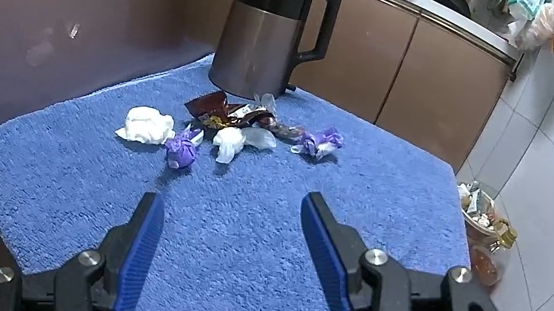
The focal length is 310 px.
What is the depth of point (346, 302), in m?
0.065
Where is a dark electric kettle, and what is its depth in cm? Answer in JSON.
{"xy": [272, 37], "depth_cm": 51.4}
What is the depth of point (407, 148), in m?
0.545
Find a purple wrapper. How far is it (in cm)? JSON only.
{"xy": [181, 151], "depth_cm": 32.4}
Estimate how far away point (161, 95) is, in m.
0.490
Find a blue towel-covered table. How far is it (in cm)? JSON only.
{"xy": [237, 256], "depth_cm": 25.8}
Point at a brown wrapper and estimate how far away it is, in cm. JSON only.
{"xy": [217, 111], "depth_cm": 39.7}
